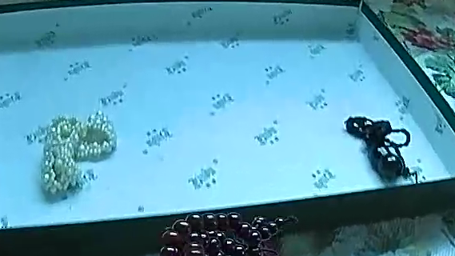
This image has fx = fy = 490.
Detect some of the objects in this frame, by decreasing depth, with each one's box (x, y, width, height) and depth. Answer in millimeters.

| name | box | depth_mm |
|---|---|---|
| black bead bracelet | [345, 116, 67, 64] | 321 |
| pearl bracelet | [41, 111, 75, 87] | 287 |

